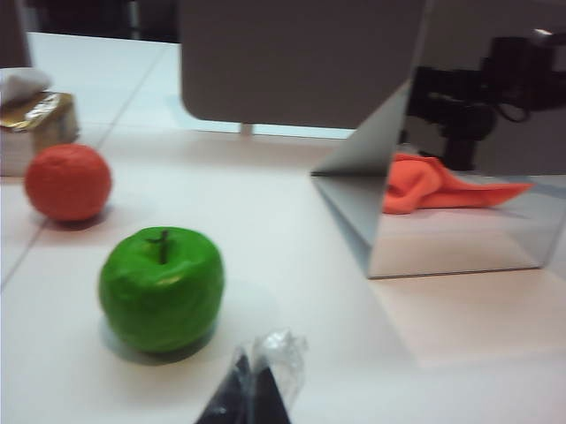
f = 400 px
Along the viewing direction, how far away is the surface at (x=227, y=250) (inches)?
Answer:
About 14.9 in.
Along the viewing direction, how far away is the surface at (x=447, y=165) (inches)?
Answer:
About 12.5 in.
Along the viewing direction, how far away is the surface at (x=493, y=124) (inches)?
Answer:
About 12.0 in.
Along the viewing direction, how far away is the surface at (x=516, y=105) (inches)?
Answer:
About 11.8 in.
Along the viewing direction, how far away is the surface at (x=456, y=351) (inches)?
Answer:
About 12.0 in.
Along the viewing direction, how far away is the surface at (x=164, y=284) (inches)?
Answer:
About 9.3 in.
